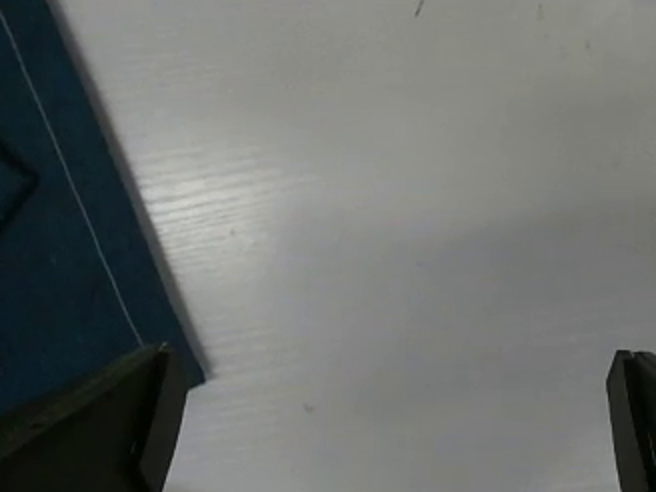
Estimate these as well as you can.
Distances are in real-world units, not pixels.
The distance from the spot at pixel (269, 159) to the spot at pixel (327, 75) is 0.039 metres.
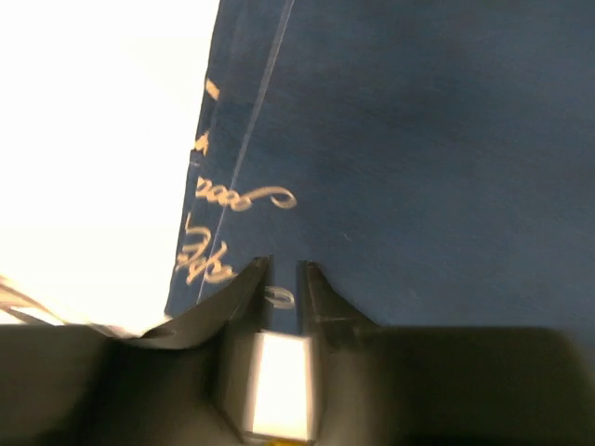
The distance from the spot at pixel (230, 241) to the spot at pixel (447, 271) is 0.128 metres.
